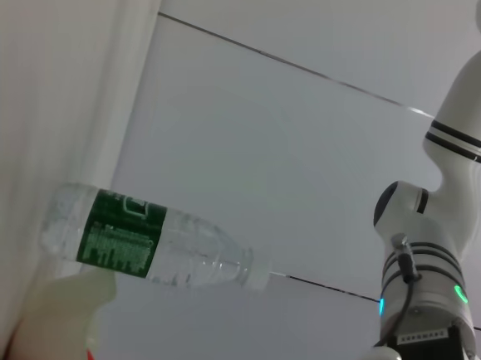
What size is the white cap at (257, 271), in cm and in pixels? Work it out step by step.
True size ~ 3.3 cm
Edges: (253, 290), (263, 252)
Apparent size = sqrt((263 - 253)**2 + (290 - 252)**2) = 39 px
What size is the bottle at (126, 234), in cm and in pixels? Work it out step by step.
True size ~ 17.4 cm
Edges: (46, 214), (268, 272)
Apparent size = sqrt((268 - 46)**2 + (272 - 214)**2) = 229 px
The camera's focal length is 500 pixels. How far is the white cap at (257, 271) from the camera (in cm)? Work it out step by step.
Depth = focal length * true size / apparent size = 500 * 3.3 / 39 = 42.3 cm
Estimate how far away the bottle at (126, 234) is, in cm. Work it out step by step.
Depth = focal length * true size / apparent size = 500 * 17.4 / 229 = 38.0 cm
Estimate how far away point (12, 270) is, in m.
0.315
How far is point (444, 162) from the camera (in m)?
0.524
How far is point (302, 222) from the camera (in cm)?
95.0
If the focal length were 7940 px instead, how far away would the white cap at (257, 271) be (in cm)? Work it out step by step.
Depth = focal length * true size / apparent size = 7940 * 3.3 / 39 = 671.8 cm
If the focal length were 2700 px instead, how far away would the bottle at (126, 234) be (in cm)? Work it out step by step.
Depth = focal length * true size / apparent size = 2700 * 17.4 / 229 = 205.2 cm
